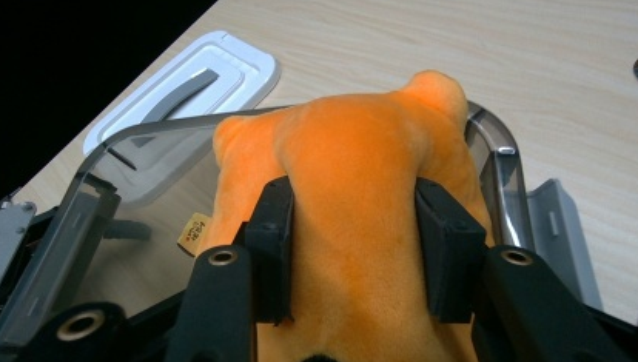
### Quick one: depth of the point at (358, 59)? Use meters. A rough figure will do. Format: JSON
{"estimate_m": 0.37}

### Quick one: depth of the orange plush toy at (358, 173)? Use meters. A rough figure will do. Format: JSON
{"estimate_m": 0.09}

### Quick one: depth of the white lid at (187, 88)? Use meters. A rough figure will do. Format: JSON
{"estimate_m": 0.41}

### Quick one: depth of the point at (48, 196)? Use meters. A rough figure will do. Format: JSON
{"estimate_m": 0.41}

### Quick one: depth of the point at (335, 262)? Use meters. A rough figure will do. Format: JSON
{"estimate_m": 0.08}

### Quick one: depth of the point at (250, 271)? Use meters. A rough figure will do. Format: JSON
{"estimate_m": 0.07}

